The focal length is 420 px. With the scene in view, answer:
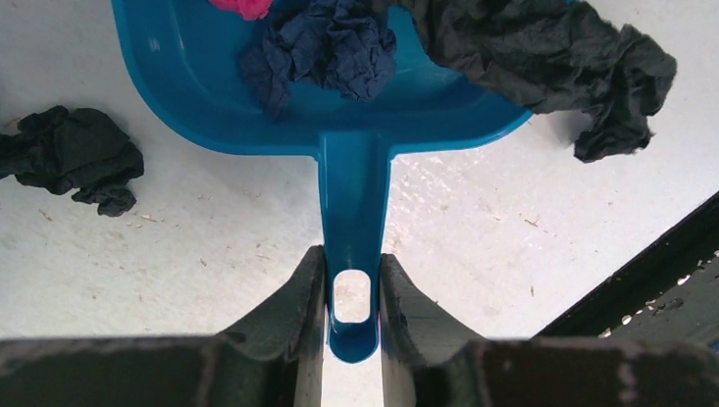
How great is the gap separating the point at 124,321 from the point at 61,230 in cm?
5.1

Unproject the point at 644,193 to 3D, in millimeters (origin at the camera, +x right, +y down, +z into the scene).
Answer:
(127, -4, 185)

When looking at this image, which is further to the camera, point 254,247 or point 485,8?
point 254,247

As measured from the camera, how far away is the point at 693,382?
31mm

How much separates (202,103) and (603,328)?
22.3 centimetres

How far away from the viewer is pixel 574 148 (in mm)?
172

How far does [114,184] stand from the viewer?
0.151m

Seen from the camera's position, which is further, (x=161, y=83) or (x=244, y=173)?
(x=244, y=173)

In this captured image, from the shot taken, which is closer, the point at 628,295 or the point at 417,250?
the point at 417,250

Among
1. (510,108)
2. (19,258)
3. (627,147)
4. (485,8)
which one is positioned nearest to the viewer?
(485,8)

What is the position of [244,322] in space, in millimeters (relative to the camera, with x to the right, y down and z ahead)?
(-23, 24, 86)

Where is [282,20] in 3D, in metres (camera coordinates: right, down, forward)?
(-0.022, -0.052, 0.120)

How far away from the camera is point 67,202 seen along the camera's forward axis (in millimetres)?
166

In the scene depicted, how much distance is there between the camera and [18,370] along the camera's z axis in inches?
1.27

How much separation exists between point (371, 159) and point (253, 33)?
5.0 centimetres

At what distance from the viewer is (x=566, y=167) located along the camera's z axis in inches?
6.94

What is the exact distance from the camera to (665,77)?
12.2 cm

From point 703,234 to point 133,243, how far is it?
26.4cm

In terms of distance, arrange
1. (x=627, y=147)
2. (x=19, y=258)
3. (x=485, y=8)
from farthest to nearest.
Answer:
(x=19, y=258) > (x=627, y=147) > (x=485, y=8)

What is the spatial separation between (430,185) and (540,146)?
1.87 inches

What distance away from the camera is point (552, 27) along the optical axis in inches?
3.77

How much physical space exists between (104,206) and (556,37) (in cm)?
15.9

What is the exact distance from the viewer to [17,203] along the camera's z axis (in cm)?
16.4
